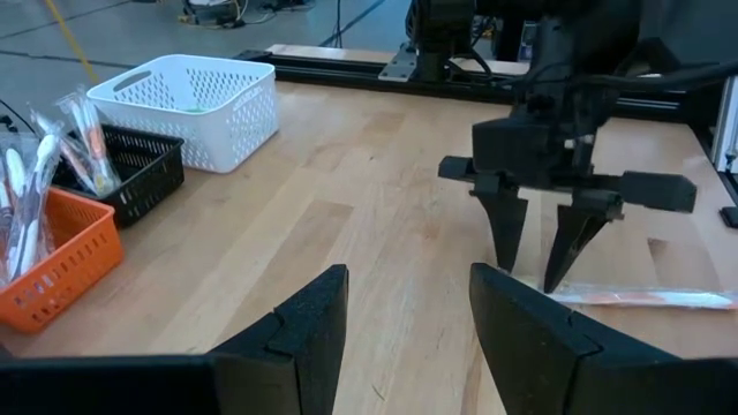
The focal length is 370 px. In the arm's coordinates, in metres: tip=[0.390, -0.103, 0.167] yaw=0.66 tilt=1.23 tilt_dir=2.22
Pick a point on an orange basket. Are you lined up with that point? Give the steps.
Orange basket: pixel (42, 293)
Where the gripper would land if lowered straight down: below the image
Offset right in the image ~ -0.265 m
Offset up in the image ~ 0.109 m
Image right, in the arm's axes = (cos(yaw), sin(yaw)) = (cos(0.66), sin(0.66)) = (0.790, 0.613)
Image up, in the arm's axes = (-sin(yaw), cos(yaw)) = (-0.613, 0.790)
Move = offset right * image right + offset up * image up = -0.265 * (0.790, 0.613) + 0.109 * (-0.613, 0.790) = (-0.276, -0.076) m
Goal = tip + move = (0.390, -0.103) + (-0.276, -0.076) = (0.114, -0.179) m
Length of the move = sqrt((-0.276)**2 + (-0.076)**2) = 0.286 m
Lined up (within 0.02 m)? 0.286 >= 0.02, so no
